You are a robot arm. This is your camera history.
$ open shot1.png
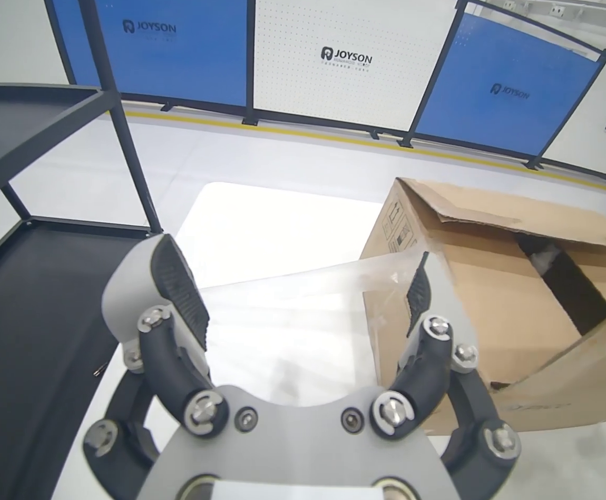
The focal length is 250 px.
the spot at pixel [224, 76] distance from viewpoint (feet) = 7
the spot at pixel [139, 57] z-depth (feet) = 6
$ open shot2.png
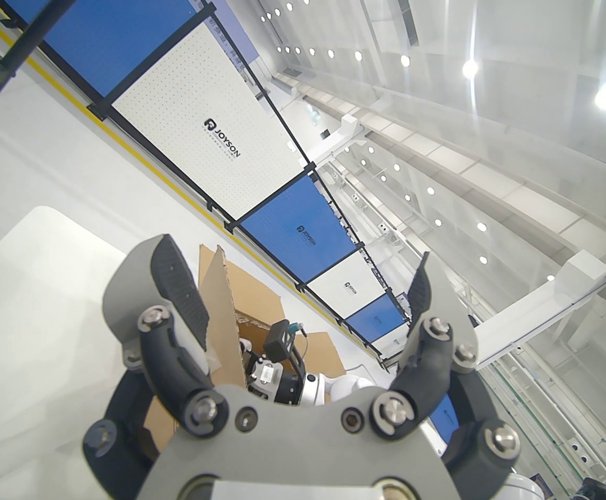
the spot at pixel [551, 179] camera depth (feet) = 21
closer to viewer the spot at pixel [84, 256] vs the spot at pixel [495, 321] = spot at pixel [84, 256]
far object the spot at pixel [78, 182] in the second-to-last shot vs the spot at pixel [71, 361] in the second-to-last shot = spot at pixel [78, 182] in the second-to-last shot
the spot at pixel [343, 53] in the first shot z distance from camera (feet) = 6
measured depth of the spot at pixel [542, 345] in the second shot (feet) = 26
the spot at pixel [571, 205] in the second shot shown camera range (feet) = 20
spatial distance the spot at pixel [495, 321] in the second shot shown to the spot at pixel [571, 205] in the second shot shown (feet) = 12
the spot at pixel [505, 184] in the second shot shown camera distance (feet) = 24
